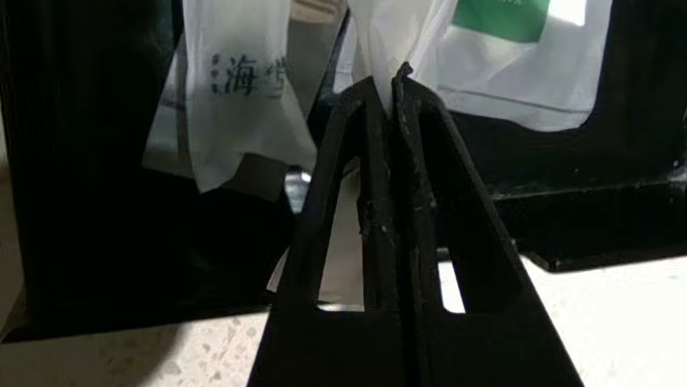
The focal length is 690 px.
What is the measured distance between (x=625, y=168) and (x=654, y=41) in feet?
0.134

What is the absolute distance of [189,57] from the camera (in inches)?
6.83

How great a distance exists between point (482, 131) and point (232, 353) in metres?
0.104

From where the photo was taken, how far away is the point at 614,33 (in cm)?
20.8

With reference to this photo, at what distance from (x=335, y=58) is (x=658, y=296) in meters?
0.158

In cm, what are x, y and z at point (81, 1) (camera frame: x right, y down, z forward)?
(-6.7, -4.9, 17.0)

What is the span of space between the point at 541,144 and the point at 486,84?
0.042 metres

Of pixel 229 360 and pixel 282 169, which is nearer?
pixel 282 169

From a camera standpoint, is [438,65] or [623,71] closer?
[438,65]

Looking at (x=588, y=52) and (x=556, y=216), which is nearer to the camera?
(x=588, y=52)

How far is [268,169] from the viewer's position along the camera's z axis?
18.7cm

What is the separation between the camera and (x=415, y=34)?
14.0cm

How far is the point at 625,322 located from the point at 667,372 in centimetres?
2.9

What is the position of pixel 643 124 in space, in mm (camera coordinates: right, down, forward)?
(95, -22, 219)

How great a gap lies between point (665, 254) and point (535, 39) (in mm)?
67

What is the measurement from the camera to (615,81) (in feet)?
0.697

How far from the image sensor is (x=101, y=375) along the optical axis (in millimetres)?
209

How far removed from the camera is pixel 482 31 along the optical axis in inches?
6.86

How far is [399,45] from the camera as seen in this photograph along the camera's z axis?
0.140 m

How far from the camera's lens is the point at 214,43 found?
171 millimetres

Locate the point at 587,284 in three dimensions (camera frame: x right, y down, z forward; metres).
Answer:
(0.086, 0.032, 0.249)

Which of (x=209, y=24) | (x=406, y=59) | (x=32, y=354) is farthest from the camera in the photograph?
(x=32, y=354)

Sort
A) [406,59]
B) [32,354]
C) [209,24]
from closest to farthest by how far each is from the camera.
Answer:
[406,59] < [209,24] < [32,354]
